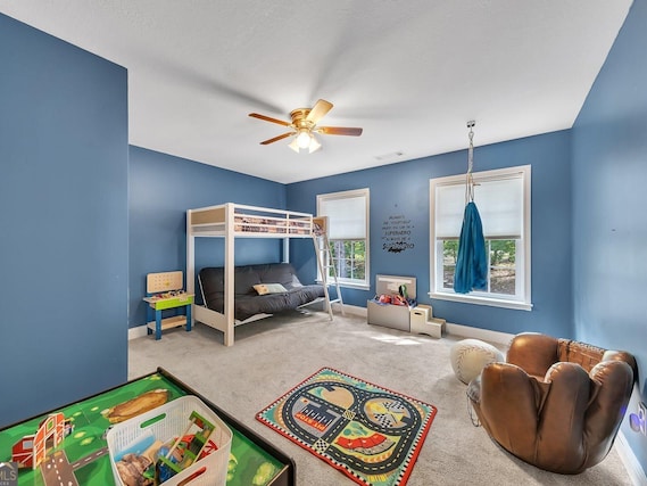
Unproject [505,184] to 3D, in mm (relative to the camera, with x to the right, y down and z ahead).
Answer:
(2287, -736, 3494)

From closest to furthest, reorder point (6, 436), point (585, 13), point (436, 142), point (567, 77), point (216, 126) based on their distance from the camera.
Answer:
point (6, 436), point (585, 13), point (567, 77), point (216, 126), point (436, 142)

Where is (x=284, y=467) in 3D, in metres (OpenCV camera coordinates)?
(-0.11, 0.61, 0.72)

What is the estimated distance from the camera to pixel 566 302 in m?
3.12

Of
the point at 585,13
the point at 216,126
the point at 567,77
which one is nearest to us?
the point at 585,13

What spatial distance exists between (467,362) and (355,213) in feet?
9.60

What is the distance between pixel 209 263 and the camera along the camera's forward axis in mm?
4258

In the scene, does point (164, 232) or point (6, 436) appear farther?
point (164, 232)

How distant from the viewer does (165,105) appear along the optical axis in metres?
2.37

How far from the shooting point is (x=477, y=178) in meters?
3.61

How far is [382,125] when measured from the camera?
9.51 feet

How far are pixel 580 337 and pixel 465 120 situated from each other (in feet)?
7.72

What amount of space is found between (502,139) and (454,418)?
3156mm

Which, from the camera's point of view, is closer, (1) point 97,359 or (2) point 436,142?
(1) point 97,359

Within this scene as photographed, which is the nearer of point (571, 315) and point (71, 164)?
point (71, 164)

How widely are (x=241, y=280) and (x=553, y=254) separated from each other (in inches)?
162

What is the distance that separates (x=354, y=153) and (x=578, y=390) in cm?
320

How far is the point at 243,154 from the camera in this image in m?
3.73

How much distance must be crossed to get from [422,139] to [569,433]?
2.91 metres

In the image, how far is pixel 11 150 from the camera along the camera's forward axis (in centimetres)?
145

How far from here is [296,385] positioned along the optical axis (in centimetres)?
234

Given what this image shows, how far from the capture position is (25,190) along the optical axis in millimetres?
1490

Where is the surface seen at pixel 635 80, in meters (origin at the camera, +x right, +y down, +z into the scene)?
(1.67, -0.88, 1.53)
